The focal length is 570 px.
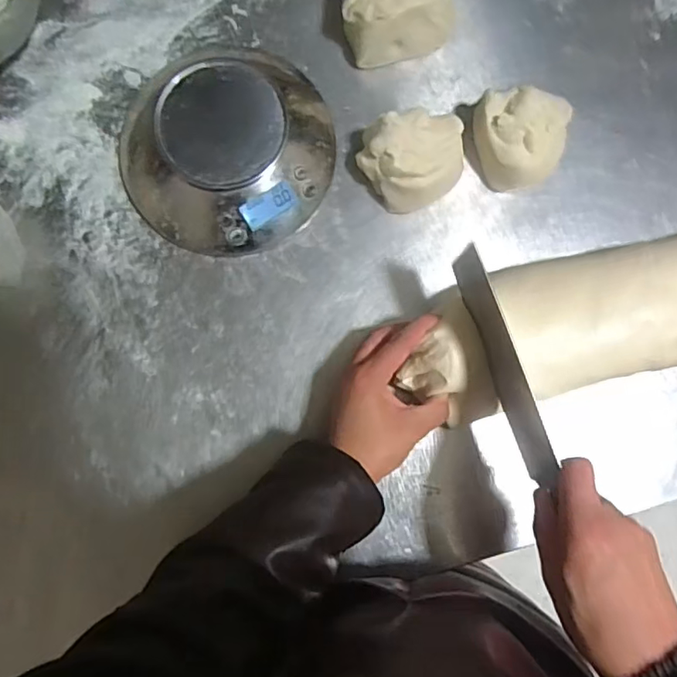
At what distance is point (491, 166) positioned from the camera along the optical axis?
20.34 inches

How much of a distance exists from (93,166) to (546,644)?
544 mm

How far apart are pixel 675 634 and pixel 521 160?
1.217 feet

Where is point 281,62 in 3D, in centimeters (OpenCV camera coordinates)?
(-5.2, -25.3, 52.0)

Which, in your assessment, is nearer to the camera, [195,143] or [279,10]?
[195,143]

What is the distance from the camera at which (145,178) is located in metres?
0.52

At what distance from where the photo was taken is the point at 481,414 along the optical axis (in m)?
0.48

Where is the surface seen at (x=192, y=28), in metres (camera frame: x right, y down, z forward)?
(-0.138, -0.291, 0.533)

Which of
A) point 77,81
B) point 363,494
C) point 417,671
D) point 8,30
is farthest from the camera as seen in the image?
point 77,81

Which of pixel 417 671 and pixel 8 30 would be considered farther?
pixel 8 30

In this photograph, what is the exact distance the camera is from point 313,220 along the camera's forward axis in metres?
0.53

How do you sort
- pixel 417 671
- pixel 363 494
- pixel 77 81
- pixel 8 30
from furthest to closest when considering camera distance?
pixel 77 81
pixel 8 30
pixel 363 494
pixel 417 671

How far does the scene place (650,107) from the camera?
53.7cm

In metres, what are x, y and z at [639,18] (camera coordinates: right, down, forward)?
(0.289, -0.307, 0.544)

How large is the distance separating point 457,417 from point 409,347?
7.5cm

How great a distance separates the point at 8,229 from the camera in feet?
1.58

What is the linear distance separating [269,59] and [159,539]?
44.1cm

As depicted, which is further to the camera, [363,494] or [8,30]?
[8,30]

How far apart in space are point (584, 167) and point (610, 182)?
29mm

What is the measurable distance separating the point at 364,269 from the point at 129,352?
0.23 metres

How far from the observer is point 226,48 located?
0.53 m

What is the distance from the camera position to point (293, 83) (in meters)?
0.51

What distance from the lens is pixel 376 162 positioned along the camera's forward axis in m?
0.49
